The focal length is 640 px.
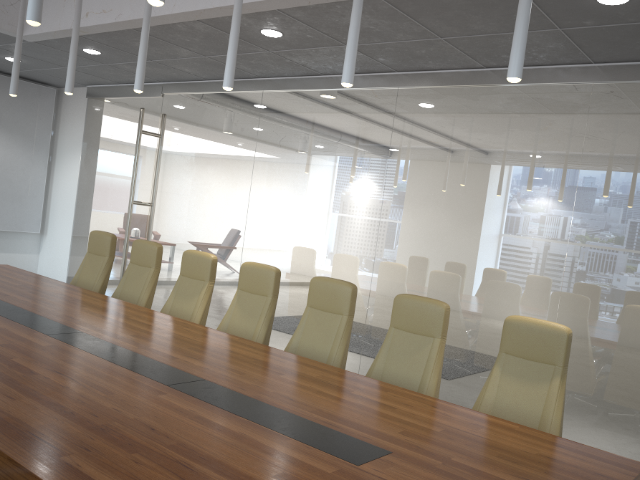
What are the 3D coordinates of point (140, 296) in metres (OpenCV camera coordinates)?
(-1.77, 0.55, 6.28)

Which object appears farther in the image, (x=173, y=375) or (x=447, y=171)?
(x=447, y=171)

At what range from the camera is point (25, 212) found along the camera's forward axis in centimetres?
1075

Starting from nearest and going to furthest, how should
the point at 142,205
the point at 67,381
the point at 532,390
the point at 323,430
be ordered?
the point at 323,430 → the point at 67,381 → the point at 532,390 → the point at 142,205

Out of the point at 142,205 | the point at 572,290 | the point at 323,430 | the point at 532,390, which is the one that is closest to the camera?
the point at 323,430

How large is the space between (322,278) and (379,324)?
1926mm

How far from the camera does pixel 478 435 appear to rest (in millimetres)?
3116

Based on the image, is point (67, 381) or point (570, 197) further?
point (570, 197)

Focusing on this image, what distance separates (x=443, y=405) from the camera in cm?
359

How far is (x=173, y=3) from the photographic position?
572 centimetres

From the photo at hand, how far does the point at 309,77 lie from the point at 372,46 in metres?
1.70

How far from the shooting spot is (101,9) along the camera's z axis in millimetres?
6443

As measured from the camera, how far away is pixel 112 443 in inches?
95.4

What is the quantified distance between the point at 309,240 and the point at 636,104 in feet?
12.0

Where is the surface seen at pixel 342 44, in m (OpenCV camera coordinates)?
(0.21, -1.83, 5.96)

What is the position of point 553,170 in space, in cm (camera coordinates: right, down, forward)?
(210, -63, 569)

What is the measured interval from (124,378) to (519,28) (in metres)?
2.62

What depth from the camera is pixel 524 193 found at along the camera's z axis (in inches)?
230

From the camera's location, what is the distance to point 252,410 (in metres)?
3.05

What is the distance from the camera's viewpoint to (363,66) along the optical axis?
672cm

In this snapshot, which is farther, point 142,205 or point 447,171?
point 142,205

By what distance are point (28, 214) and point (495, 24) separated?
8695 millimetres

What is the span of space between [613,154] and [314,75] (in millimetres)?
3495
